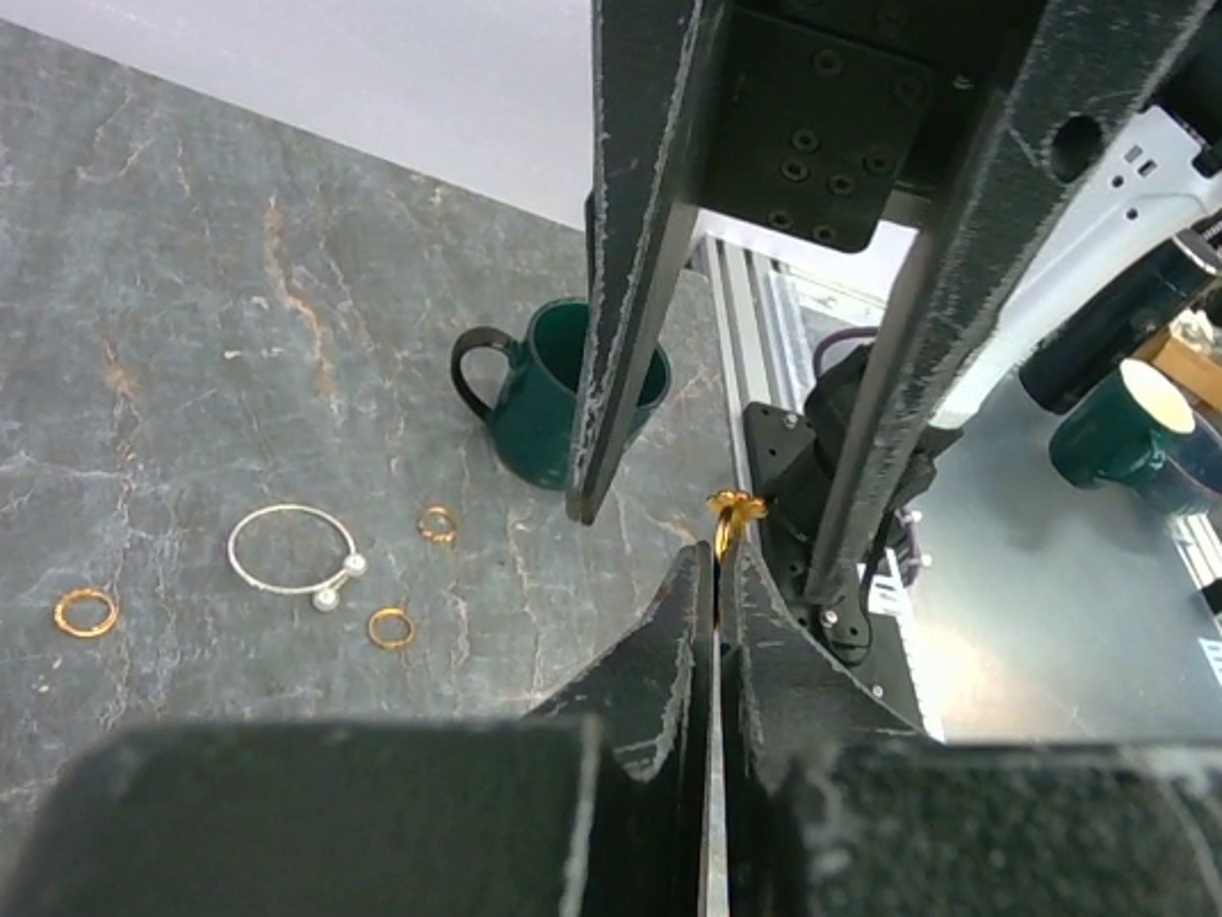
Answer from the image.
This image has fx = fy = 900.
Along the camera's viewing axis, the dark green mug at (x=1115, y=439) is 0.8 meters out.
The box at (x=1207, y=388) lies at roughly 3.1 meters from the camera.
